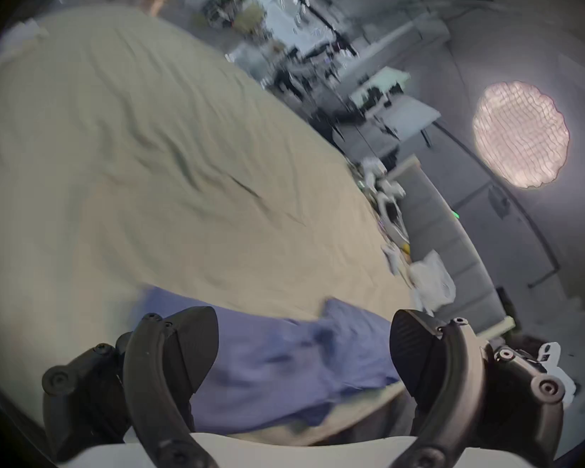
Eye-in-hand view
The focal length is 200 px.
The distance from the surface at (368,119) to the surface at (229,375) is 290.3 cm.
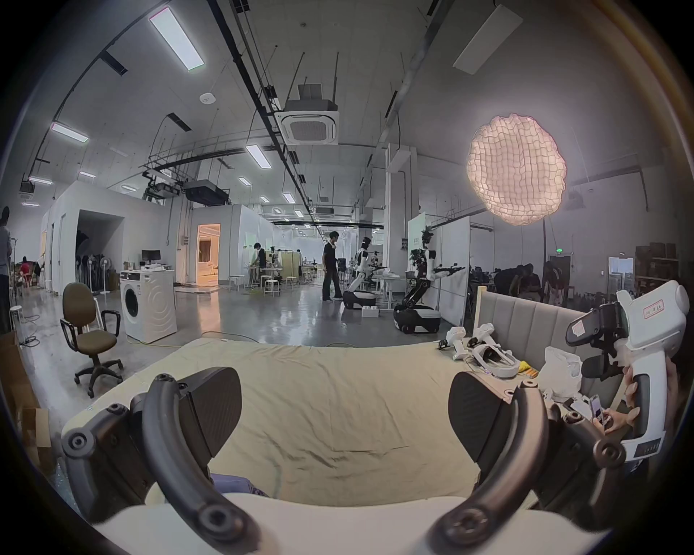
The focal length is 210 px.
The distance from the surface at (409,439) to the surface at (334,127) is 376.8 cm.
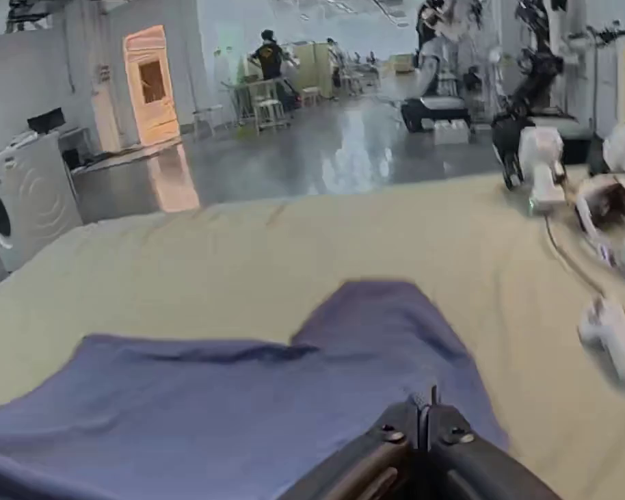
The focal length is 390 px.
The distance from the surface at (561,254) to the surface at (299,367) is 47.1 cm.
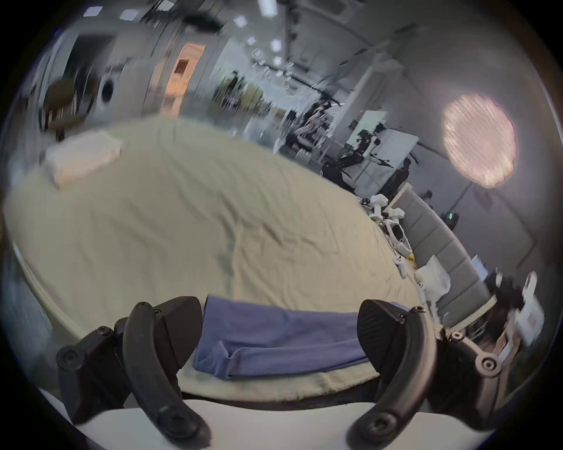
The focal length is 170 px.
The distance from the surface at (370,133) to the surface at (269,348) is 310.5 cm.
